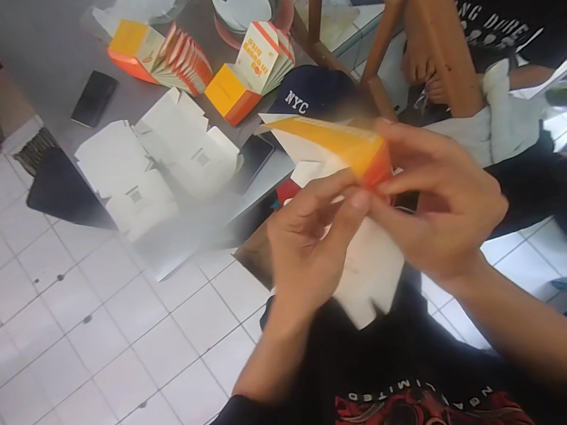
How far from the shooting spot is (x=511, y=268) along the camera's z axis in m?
1.48

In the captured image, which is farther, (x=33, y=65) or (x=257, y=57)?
(x=33, y=65)

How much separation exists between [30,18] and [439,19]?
109.7 centimetres

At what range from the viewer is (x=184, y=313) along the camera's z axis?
4.777ft

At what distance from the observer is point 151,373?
145.6 centimetres

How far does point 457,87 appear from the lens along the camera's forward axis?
41.7 cm

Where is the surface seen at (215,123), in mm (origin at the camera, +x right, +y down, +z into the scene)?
(-176, -230, 656)

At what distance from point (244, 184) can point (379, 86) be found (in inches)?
15.98

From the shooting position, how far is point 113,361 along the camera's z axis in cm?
143.3

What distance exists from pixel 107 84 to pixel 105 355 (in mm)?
1474

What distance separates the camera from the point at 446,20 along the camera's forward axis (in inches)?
14.72

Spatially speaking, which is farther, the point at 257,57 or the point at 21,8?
the point at 21,8

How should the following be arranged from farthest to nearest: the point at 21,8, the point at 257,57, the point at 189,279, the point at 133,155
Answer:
the point at 189,279 → the point at 21,8 → the point at 133,155 → the point at 257,57

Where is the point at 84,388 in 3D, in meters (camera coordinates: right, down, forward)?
(-1.117, 0.985, 1.429)

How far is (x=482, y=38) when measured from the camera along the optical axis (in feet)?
2.49

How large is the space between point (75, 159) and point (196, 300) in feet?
3.29

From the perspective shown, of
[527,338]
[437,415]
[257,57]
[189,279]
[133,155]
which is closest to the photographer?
[437,415]

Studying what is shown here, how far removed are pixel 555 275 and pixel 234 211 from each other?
5.672 feet

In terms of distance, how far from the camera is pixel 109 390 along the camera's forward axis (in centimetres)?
141.7

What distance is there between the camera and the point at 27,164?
1615mm

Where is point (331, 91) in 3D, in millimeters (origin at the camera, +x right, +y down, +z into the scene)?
(114, -289, 608)

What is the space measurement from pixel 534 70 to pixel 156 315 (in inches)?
81.76
